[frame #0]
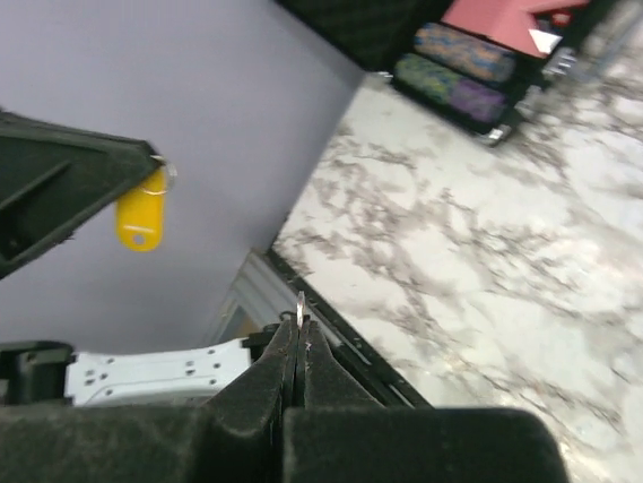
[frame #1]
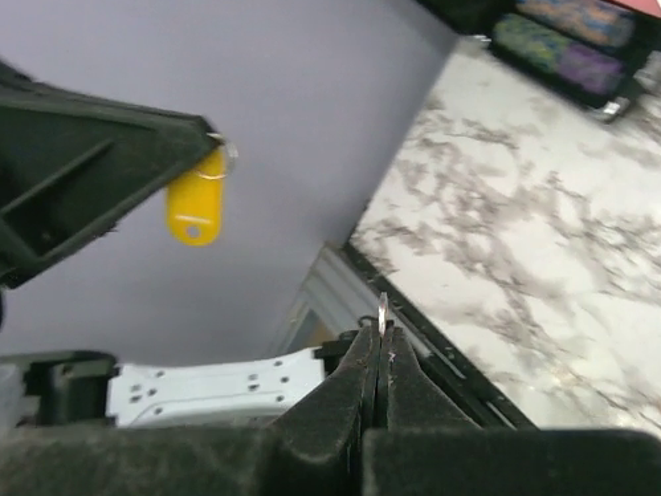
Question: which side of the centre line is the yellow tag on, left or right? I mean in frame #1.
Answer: left

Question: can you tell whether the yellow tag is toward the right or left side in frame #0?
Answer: left

